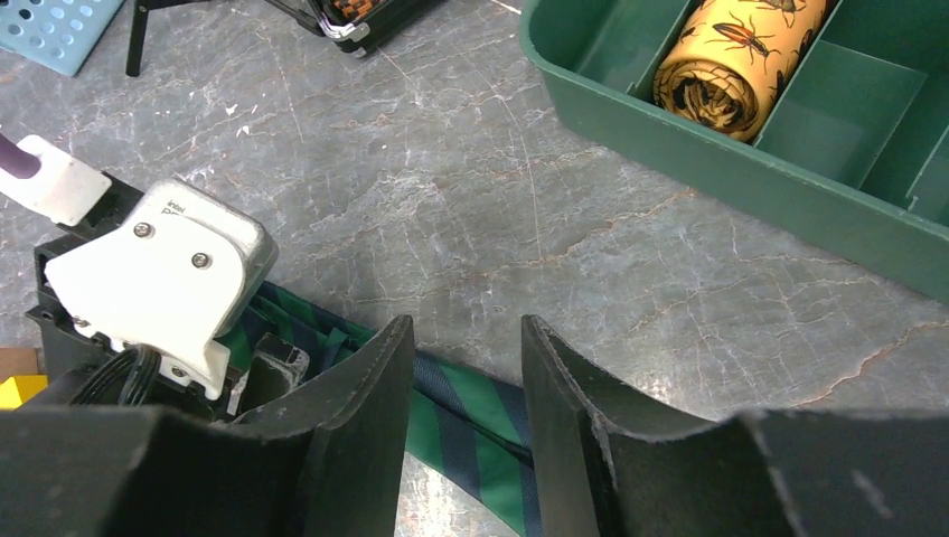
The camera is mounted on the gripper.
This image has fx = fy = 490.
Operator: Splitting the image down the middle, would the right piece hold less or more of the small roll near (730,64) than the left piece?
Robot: more
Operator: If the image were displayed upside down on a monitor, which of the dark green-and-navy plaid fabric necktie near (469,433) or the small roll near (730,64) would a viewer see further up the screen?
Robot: the dark green-and-navy plaid fabric necktie
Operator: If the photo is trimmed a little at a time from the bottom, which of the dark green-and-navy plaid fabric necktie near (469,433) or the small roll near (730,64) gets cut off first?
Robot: the dark green-and-navy plaid fabric necktie
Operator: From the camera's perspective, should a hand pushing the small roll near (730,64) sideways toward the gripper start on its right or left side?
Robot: right
